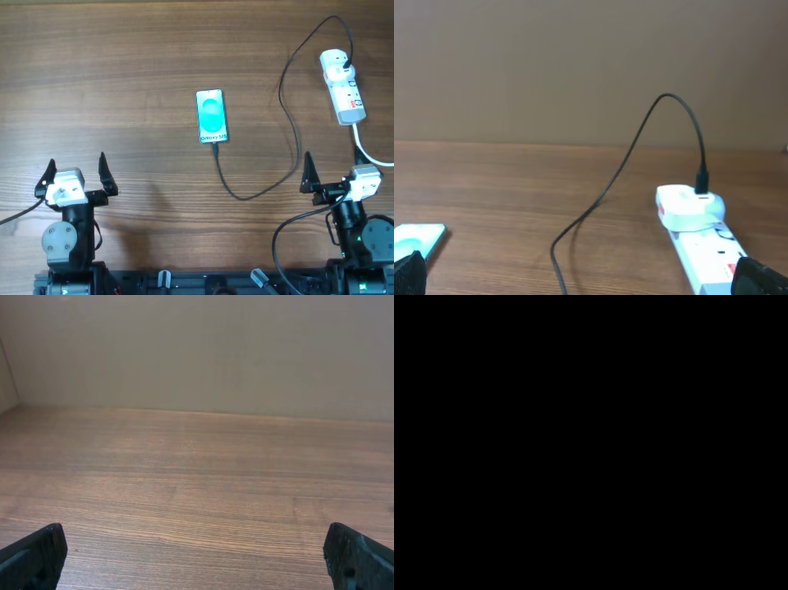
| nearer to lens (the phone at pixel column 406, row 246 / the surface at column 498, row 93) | the phone at pixel column 406, row 246 |
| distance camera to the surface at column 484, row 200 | 46.5 centimeters |
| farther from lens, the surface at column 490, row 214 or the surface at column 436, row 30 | the surface at column 436, row 30 |
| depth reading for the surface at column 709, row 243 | 34.0 centimeters |
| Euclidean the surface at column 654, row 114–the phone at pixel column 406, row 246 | 45.6 centimeters |
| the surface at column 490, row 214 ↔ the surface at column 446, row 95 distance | 32.2 centimeters |
